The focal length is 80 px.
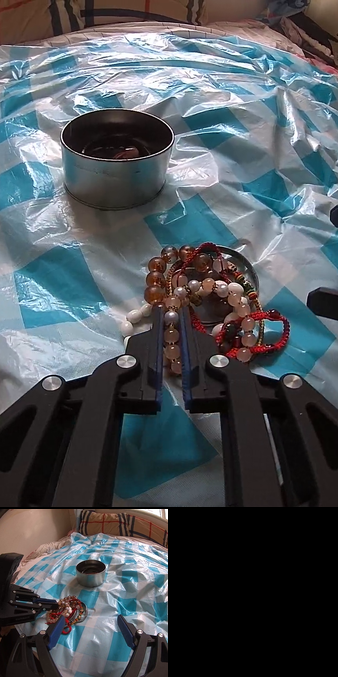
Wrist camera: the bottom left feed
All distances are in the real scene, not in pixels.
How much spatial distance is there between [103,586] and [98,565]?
0.092m

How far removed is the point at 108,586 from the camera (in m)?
0.227

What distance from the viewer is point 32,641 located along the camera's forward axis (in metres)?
0.061

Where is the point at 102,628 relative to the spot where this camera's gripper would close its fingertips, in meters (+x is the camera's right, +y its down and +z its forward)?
(0.021, 0.026, 0.008)

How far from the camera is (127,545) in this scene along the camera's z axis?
0.461 m

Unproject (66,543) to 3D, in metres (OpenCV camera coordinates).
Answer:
(-0.189, -0.519, 0.696)

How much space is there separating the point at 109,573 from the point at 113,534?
743 millimetres

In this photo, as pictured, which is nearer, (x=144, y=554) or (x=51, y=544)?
(x=144, y=554)

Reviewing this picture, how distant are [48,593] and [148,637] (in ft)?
0.860

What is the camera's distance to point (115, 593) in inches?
8.00

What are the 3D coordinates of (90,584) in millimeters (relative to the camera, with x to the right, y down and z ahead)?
(18, -25, 237)

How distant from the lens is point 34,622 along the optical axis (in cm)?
14.8

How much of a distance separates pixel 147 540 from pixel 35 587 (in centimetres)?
95.5

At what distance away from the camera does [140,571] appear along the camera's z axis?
20.8cm

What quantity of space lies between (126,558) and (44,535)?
3.232 ft

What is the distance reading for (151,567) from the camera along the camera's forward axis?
232 mm

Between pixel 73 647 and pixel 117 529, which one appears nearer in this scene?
pixel 73 647

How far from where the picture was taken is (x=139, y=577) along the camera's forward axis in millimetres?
193

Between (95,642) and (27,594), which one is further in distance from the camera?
(27,594)

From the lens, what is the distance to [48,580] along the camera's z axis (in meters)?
0.283

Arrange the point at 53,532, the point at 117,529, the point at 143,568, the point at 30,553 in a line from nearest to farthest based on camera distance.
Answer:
the point at 143,568 < the point at 30,553 < the point at 117,529 < the point at 53,532

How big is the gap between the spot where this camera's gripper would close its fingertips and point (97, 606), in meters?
0.062

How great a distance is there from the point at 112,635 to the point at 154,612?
0.125 metres

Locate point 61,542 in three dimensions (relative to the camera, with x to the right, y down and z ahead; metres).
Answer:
(-0.269, -0.571, 0.744)

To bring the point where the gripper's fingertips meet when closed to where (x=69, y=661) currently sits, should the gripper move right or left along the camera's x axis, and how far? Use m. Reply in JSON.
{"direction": "left", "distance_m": 0.041}

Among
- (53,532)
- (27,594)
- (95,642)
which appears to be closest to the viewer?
(95,642)

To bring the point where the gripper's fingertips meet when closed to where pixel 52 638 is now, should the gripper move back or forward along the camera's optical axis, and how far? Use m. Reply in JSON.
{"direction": "back", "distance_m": 0.057}
